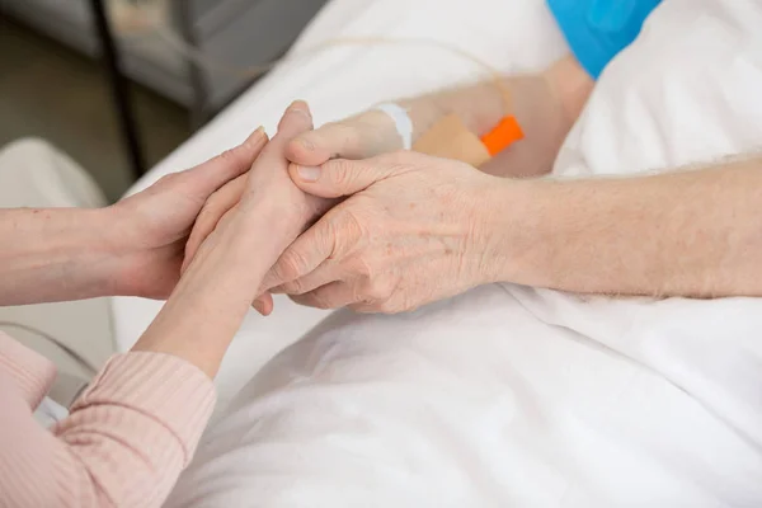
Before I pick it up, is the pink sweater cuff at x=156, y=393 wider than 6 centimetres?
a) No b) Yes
b
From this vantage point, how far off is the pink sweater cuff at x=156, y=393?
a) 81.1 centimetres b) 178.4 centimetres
a
